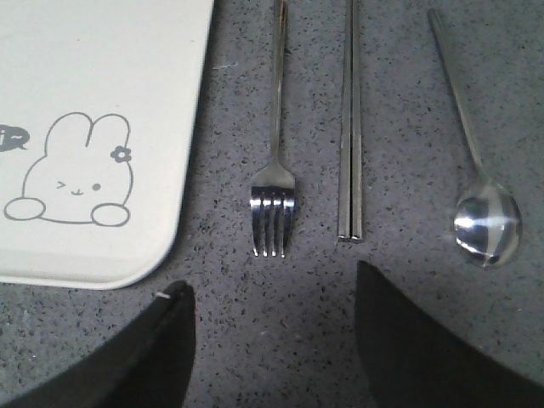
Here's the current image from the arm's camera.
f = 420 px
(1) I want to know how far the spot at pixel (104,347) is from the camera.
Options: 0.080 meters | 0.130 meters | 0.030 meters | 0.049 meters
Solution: 0.080 meters
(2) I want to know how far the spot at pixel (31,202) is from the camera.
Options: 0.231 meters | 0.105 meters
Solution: 0.231 meters
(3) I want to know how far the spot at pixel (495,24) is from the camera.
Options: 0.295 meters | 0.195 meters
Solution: 0.295 meters
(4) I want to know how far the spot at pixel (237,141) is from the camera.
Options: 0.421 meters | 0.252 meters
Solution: 0.252 meters
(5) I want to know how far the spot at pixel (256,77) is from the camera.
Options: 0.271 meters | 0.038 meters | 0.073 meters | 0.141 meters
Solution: 0.271 meters
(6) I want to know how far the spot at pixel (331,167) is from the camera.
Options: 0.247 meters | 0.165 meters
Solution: 0.247 meters
